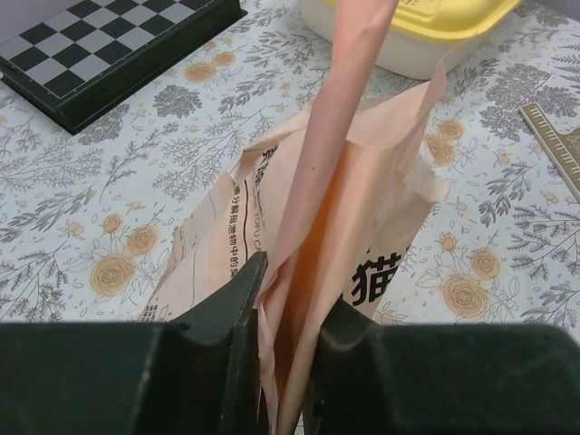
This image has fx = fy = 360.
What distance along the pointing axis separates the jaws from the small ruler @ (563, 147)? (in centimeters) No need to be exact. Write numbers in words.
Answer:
Twenty-four centimetres
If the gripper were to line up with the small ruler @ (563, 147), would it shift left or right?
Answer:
Right
